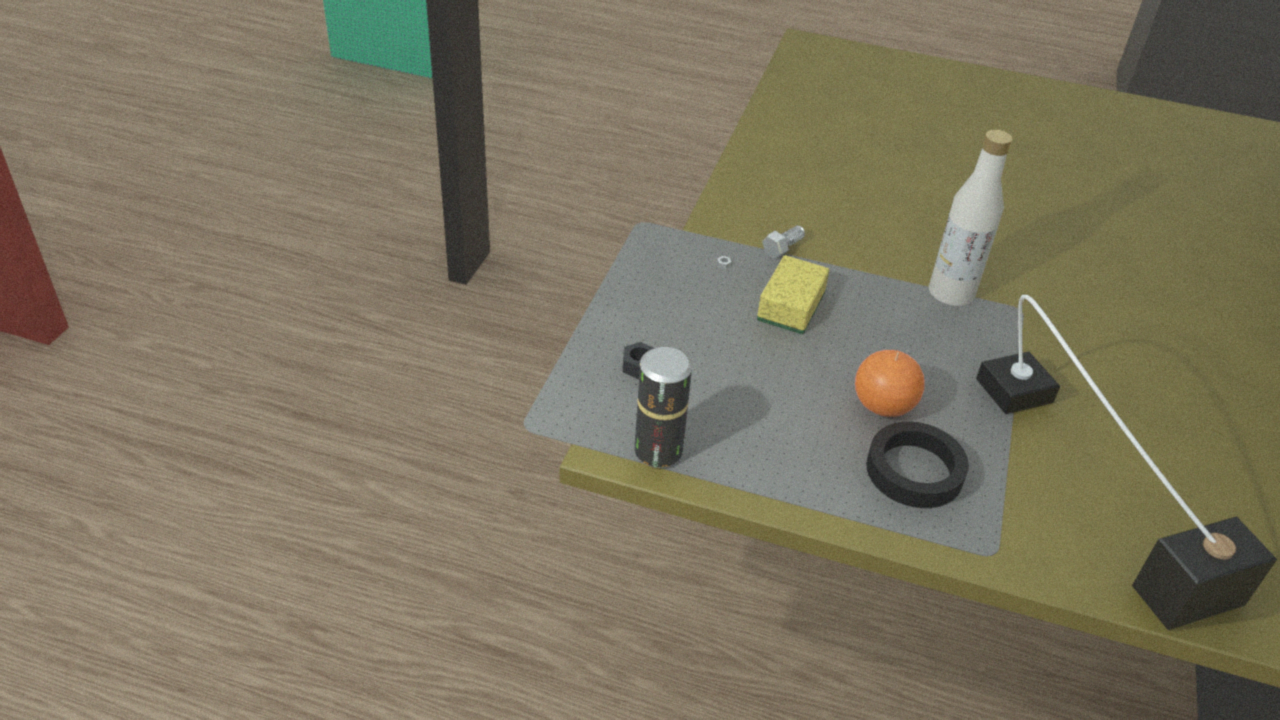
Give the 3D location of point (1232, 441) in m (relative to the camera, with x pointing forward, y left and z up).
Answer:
(1.294, -0.678, -0.093)

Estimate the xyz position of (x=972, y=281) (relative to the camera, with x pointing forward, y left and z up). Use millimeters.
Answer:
(1427, -420, 99)

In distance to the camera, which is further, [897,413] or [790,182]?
[790,182]

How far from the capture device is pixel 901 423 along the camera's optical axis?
1.252 m

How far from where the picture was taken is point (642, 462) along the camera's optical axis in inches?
47.87

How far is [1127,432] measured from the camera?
1.078m

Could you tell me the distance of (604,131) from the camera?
3.373 metres

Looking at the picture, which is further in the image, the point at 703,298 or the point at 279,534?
the point at 279,534

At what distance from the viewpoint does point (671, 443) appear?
1189 millimetres

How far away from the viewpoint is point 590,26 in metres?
3.876

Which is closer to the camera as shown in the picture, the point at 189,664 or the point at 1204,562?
the point at 1204,562

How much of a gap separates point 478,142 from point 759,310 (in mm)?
1427

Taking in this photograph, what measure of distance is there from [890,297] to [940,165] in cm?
34.9

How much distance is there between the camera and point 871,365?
1263 mm

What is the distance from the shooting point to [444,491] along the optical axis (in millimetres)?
2306

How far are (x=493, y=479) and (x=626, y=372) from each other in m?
1.080

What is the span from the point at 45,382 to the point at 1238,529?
92.15 inches
